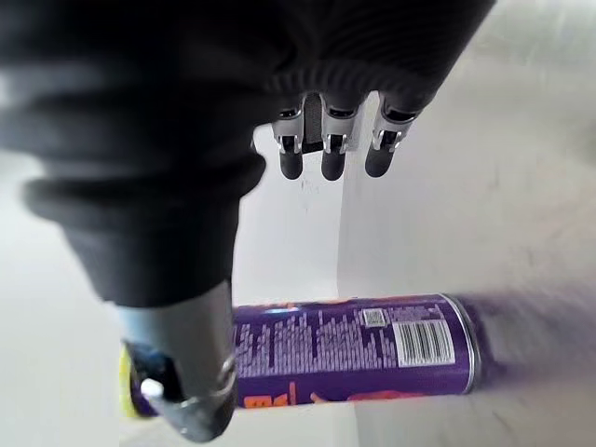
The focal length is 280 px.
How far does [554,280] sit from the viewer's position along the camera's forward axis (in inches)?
5.24

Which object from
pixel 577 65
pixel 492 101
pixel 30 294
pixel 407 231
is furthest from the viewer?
pixel 30 294

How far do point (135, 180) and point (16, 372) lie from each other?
3.500 feet

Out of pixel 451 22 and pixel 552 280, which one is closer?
pixel 451 22

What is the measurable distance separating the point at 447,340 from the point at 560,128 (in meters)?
0.128

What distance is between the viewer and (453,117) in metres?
0.216

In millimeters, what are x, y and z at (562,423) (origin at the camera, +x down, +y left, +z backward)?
(89, -129, -129)

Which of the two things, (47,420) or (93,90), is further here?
(47,420)

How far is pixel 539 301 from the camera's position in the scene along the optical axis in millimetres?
142

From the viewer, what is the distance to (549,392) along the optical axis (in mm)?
137

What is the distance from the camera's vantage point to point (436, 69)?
2.79 inches

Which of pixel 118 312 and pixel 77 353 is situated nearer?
pixel 118 312

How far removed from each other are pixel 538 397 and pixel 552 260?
0.073 m

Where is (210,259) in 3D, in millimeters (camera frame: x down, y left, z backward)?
(6, 18, -66)

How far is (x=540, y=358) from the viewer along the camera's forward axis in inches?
5.61

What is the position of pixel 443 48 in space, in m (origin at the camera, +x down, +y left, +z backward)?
(-0.043, -0.036, -0.065)

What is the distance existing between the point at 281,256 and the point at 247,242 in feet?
0.332

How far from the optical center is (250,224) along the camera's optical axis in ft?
2.484

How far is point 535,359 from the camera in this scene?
14.6 cm

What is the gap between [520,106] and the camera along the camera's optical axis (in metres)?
0.151

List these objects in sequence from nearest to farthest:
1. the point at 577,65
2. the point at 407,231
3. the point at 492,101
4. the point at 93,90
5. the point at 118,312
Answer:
1. the point at 93,90
2. the point at 118,312
3. the point at 577,65
4. the point at 492,101
5. the point at 407,231

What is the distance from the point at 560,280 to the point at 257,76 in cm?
16.2

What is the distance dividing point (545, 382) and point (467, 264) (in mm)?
78
